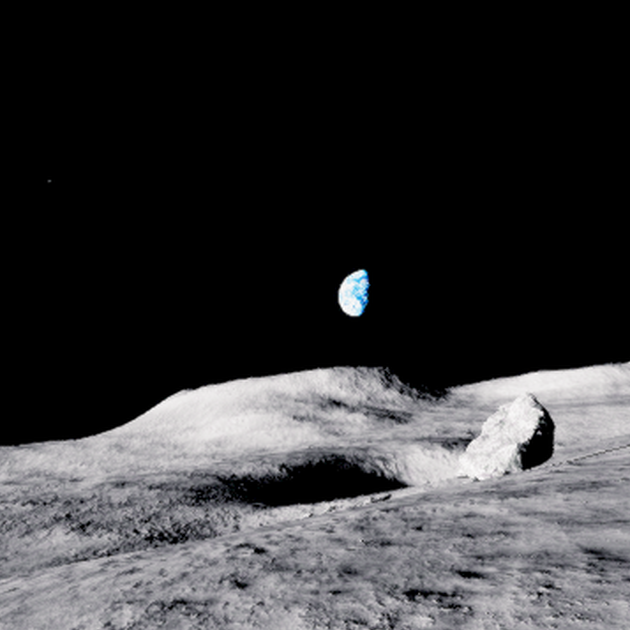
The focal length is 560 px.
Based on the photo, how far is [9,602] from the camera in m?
12.9

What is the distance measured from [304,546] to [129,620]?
17.6ft

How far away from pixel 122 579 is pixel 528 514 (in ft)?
31.4

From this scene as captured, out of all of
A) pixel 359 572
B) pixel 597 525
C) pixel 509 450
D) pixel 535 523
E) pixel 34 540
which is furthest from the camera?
pixel 34 540

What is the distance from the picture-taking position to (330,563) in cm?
1053

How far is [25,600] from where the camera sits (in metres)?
12.5

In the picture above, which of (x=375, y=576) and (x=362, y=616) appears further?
(x=375, y=576)

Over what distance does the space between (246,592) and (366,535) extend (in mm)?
4833

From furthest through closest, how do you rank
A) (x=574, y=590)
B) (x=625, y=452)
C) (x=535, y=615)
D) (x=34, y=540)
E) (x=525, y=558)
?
(x=34, y=540) → (x=625, y=452) → (x=525, y=558) → (x=574, y=590) → (x=535, y=615)

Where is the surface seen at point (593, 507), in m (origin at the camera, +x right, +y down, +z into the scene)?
(6.24, 4.38, 12.08)

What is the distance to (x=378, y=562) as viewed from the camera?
10018mm

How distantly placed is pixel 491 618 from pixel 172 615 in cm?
499

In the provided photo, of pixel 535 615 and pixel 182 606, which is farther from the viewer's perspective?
pixel 182 606

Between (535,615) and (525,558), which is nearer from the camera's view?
(535,615)

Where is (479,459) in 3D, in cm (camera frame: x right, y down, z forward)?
(1157, 1042, 3847)

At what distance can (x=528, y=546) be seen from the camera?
9.32 meters

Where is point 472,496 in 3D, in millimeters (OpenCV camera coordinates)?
(5261, 6182, 18195)

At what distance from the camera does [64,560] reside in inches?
2367

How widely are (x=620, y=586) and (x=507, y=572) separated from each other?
1713mm

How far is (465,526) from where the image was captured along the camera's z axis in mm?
12289

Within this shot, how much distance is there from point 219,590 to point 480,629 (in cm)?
533

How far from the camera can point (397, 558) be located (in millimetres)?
10070

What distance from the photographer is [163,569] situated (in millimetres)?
13610
